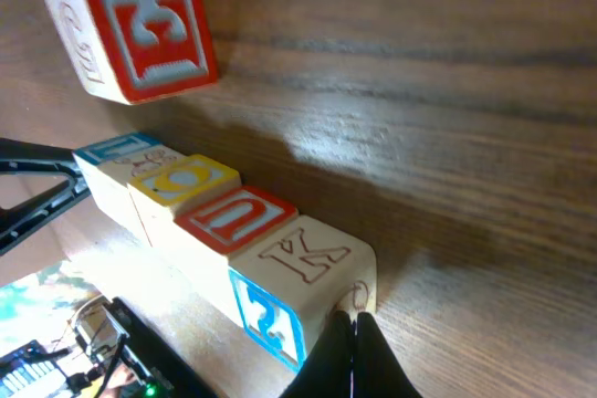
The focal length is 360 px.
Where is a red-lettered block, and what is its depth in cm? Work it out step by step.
Position in the image: (136, 40)
Endpoints: (67, 51), (212, 51)
Span in the image = 212 - 67 = 145 px
Real span: about 4.1 cm
Distance = focal length * real span / span in the image = 360 * 4.1 / 145 = 10.2 cm
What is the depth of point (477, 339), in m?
0.092
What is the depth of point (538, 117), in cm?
6.0
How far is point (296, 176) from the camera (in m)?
0.111
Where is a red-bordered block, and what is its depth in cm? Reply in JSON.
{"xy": [232, 221], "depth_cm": 11.1}
